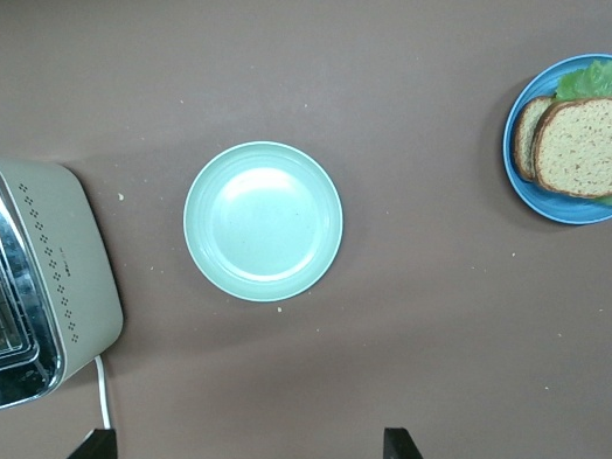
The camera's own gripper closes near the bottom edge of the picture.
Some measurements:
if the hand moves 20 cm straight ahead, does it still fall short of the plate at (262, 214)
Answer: yep
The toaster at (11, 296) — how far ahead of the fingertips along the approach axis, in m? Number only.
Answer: 0.26
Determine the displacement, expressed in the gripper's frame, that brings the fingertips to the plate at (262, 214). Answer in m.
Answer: left 0.01, up 0.09, forward 0.43
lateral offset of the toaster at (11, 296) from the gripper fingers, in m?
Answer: left 0.24
